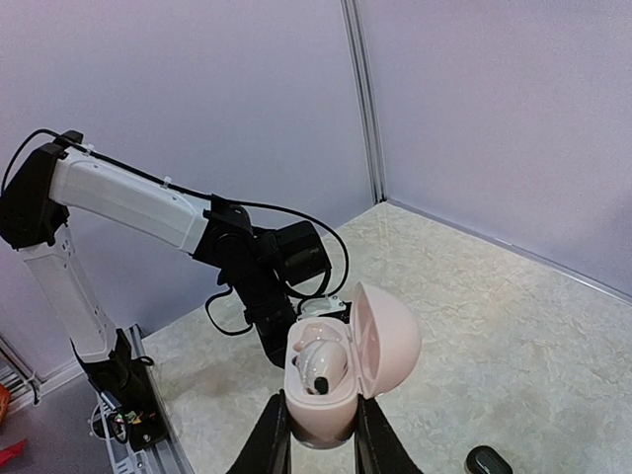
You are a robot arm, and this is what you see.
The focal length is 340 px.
What width must the gripper clear to close on the white earbud at 321,360?
About 0.013 metres
What's the distance from my viewpoint to the pale pink charging case at 380,340?
About 0.079 metres
